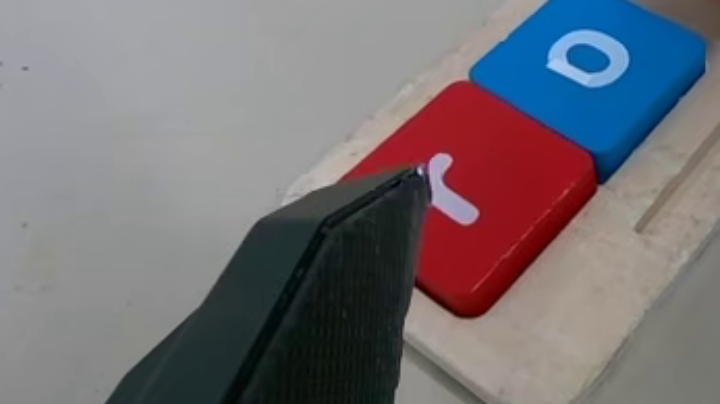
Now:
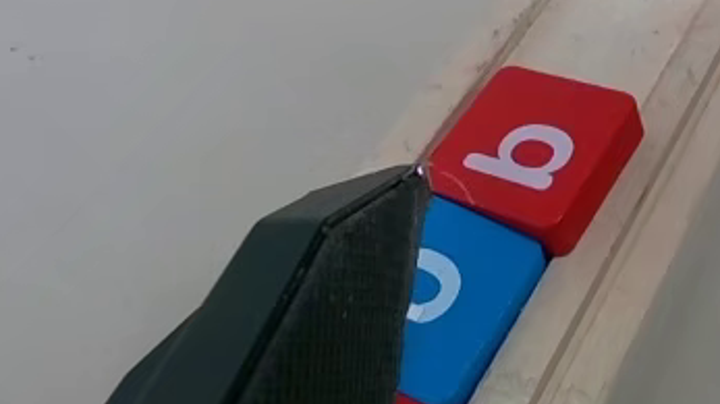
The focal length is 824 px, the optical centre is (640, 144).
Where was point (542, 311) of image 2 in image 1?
[698, 106]
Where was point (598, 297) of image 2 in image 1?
out of view
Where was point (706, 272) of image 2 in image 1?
out of view
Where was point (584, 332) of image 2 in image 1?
out of view
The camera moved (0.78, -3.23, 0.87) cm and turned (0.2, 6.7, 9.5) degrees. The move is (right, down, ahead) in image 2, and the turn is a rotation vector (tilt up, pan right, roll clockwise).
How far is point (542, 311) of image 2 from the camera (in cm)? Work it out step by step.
Match in image 1: (698, 106)
Lens distortion: small
With the camera's turn undone = (698, 106) rotated by (-0.2, -6.7, -9.5) degrees = (595, 108)
Shift in y = 108 − 311 = -203 px
Pixels from centre = 108 − 144 = -36 px
Depth = (focal length × move down − pixels from centre × move ahead) ÷ shift = (824 × (-3.23) − (-36) × 0.87) ÷ (-203) = (-2661.52 − (-31.32)) ÷ (-203) = -2630.2 ÷ (-203) = 13.0 cm
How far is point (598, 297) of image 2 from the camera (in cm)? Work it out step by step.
Match in image 1: out of view, so can't triangulate
Depth ≈ 13.0 cm
